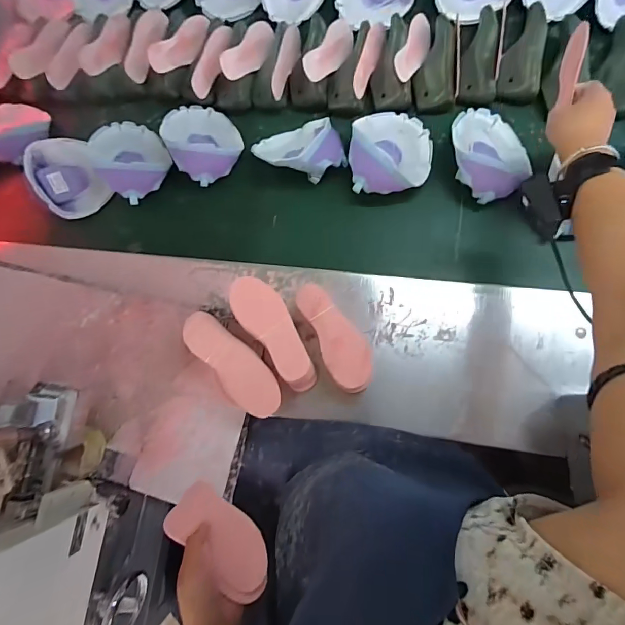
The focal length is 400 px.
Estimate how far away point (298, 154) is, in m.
0.628
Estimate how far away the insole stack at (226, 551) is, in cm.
49.2
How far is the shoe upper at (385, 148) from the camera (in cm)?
64.0
